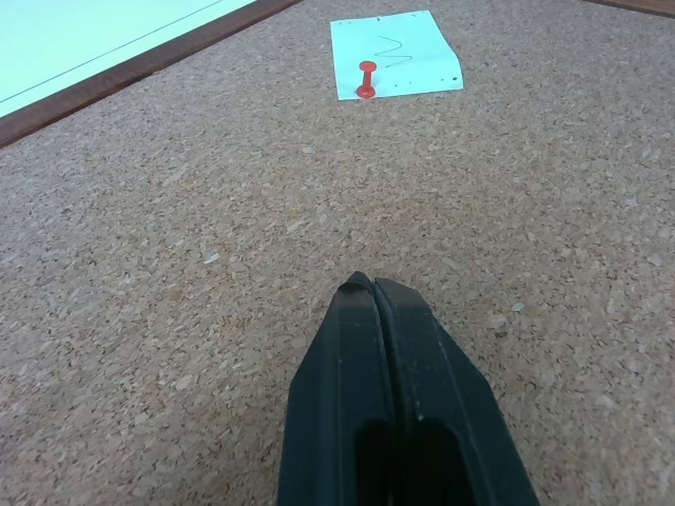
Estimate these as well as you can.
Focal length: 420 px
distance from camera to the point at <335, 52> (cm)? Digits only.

18.9

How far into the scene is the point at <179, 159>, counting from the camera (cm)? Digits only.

14.6

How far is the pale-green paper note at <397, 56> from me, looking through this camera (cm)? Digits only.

18.3

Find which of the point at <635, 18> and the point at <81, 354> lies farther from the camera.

point at <635, 18>

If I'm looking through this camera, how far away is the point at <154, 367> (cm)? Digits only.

9.8

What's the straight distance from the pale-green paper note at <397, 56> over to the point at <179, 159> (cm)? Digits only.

10.6

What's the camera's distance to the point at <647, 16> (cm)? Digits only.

19.4

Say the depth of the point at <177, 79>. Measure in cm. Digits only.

18.2

